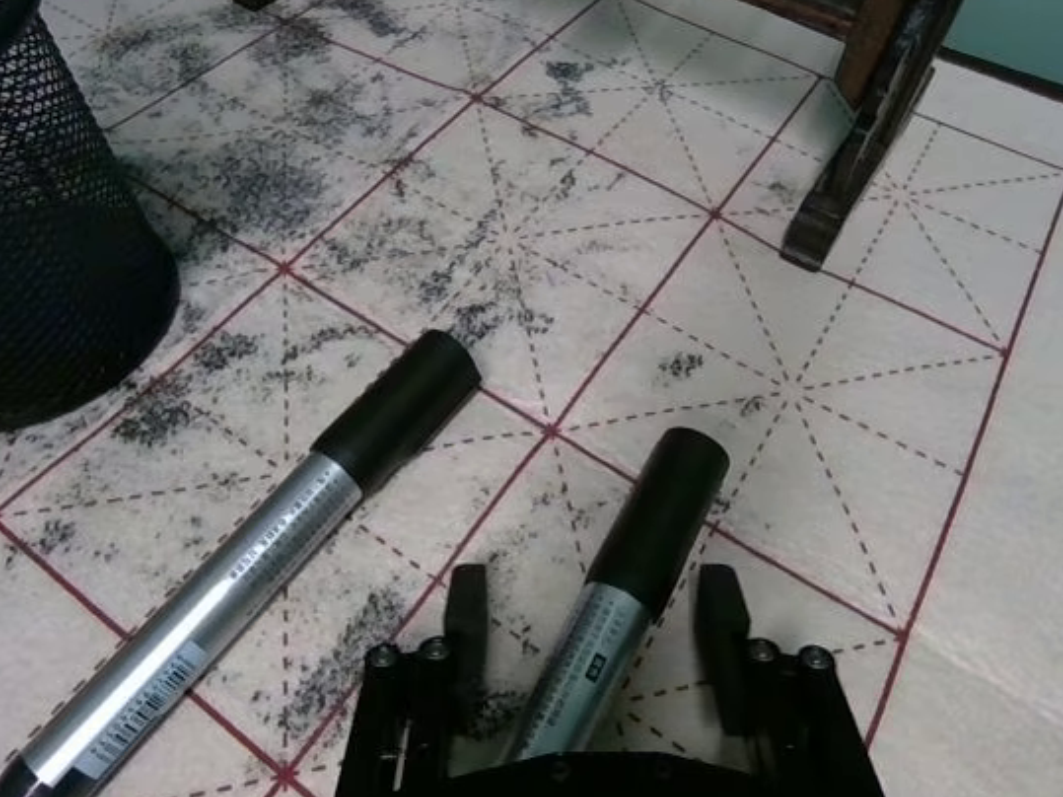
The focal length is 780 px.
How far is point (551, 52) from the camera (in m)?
0.308
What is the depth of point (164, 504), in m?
0.193
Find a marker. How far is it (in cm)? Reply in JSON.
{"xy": [46, 784], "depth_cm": 14.7}
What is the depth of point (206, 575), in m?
0.170
